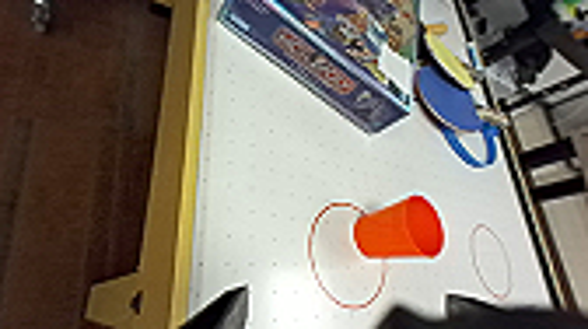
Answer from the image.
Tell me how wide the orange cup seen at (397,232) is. 0.054m
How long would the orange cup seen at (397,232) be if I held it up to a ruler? 0.101m
